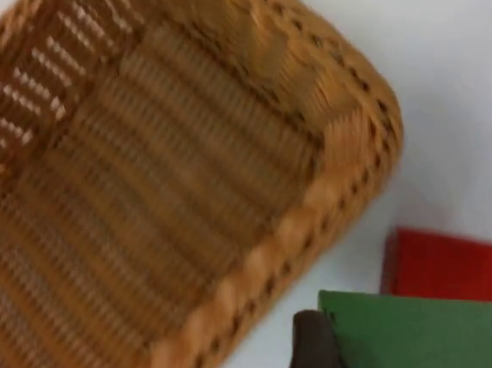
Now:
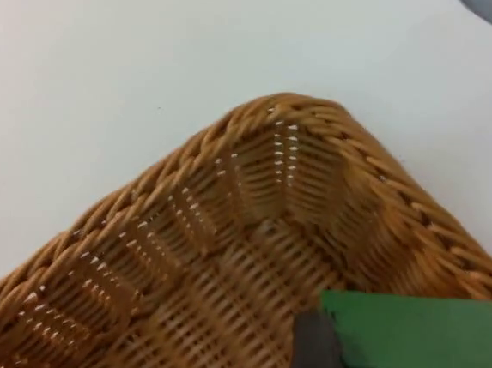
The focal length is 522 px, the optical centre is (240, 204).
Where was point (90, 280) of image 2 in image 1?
[7, 83]
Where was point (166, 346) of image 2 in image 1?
[87, 137]
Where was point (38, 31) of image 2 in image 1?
out of view
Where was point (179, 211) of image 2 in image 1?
[67, 17]
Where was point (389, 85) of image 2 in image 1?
out of view
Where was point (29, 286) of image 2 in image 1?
out of view
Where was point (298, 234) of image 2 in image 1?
[179, 31]
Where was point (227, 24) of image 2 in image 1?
out of view
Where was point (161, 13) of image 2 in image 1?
out of view
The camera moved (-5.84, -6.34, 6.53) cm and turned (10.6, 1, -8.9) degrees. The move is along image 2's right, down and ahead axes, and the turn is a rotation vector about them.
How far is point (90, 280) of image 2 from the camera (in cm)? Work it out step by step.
In image 1: (7, 83)
Lens distortion: small
With the camera's turn undone = (7, 83) rotated by (-10.6, -1, 8.9) degrees = (17, 147)
Shift in y = 147 - 280 = -133 px
Pixels from centre = 147 - 204 = -57 px
Depth = (focal length × move down - pixels from centre × move ahead) / shift = (522 × (-6.34) - (-57) × 6.53) / (-133) = (-3309.48 - (-372.21)) / (-133) = -2937.27 / (-133) = 22.1 cm
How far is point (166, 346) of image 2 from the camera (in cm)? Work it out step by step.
In image 1: (87, 137)
Lens distortion: small
With the camera's turn undone = (87, 137) rotated by (-10.6, -1, 8.9) degrees = (83, 210)
Shift in y = 210 - 346 = -136 px
Pixels from centre = 210 - 204 = 6 px
Depth = (focal length × move down - pixels from centre × move ahead) / shift = (522 × (-6.34) - 6 × 6.53) / (-136) = (-3309.48 - 39.18) / (-136) = -3348.66 / (-136) = 24.6 cm
